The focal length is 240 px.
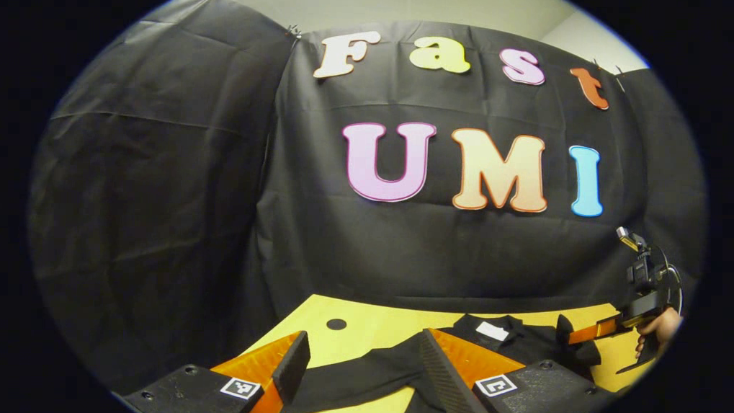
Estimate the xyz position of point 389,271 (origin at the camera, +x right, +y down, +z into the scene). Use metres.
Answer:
(0.076, 0.249, 0.742)

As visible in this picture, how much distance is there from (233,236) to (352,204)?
1.422ft

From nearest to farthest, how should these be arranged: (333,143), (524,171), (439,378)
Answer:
(439,378) < (524,171) < (333,143)

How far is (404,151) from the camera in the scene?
0.693m

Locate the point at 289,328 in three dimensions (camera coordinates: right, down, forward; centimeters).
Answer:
(-16.3, 28.5, 39.4)

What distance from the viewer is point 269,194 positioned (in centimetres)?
83.0

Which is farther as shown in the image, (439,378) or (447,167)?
(447,167)

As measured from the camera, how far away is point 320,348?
0.334 metres

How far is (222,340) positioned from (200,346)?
122 mm

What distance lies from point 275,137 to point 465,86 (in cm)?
72.7

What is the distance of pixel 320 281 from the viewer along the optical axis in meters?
0.824

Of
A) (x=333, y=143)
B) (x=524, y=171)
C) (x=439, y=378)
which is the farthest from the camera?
(x=333, y=143)

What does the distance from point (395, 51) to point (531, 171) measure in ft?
2.239

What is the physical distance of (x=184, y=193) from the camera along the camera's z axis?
0.463m

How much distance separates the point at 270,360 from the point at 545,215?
0.816 metres

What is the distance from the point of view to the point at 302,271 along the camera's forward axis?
84.4cm

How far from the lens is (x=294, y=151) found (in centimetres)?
80.0

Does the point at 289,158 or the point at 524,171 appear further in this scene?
the point at 289,158

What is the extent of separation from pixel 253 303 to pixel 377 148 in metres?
0.829

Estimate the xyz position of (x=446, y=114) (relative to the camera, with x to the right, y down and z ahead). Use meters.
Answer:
(0.253, -0.335, 0.646)

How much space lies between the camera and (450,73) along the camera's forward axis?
62.7 cm

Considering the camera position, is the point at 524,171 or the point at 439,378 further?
the point at 524,171

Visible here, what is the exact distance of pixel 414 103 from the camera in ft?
2.196
